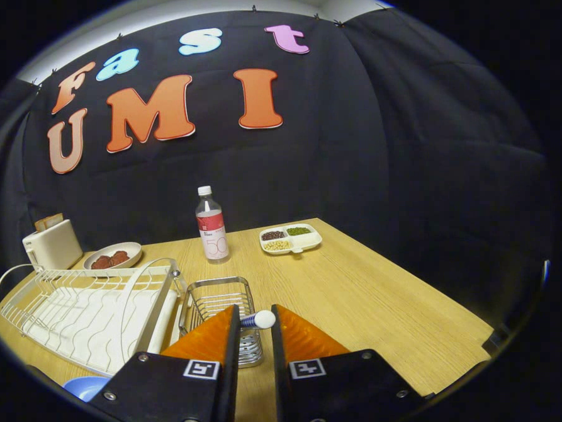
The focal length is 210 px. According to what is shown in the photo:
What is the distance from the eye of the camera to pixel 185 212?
648mm

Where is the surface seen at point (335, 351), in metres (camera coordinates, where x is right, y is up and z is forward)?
(0.030, -0.077, 0.076)

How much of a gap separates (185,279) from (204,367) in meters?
0.357

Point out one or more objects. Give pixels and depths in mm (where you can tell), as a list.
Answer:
- blue plate (84, 387)
- spoon (260, 320)
- water bottle (211, 225)
- white toaster (53, 244)
- wire basket (216, 298)
- white dish rack (97, 313): 199 mm

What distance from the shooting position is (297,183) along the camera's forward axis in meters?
0.729

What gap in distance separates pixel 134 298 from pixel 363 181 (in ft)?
2.803

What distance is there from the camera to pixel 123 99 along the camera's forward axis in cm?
48.9

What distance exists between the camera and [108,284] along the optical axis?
0.993 feet

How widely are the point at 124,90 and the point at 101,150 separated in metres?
0.293

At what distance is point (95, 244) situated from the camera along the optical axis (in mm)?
574

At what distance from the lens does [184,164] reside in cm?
61.3

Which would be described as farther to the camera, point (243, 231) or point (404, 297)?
point (243, 231)

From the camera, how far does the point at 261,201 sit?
70.9 cm

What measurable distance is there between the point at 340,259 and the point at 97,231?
0.855 m

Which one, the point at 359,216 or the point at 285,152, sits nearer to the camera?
the point at 285,152

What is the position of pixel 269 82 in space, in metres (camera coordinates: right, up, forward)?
(-0.024, 0.546, 0.623)

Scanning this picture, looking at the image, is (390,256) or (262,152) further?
(390,256)

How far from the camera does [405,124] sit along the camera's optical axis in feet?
2.146
